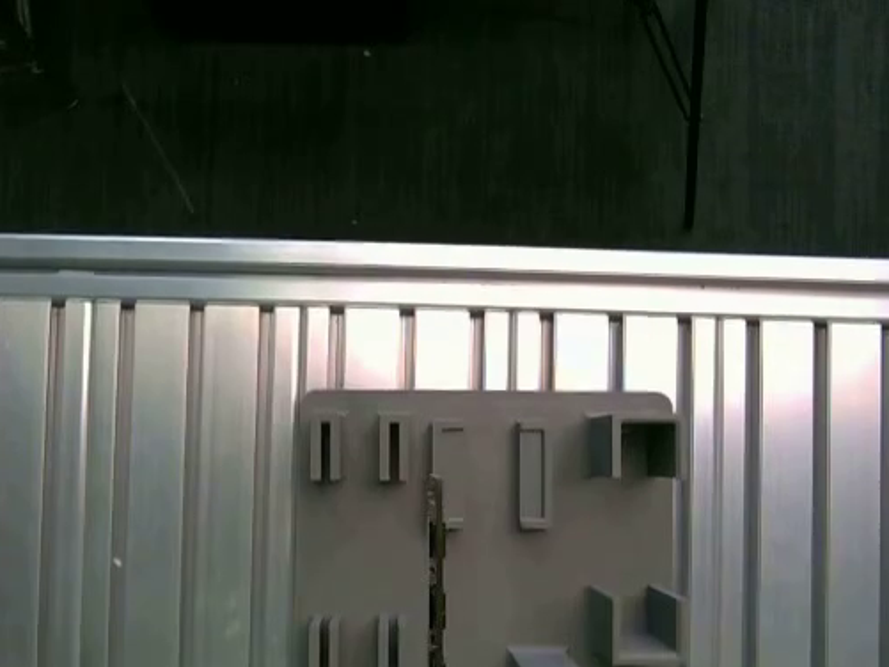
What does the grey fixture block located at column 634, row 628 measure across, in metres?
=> 0.050m
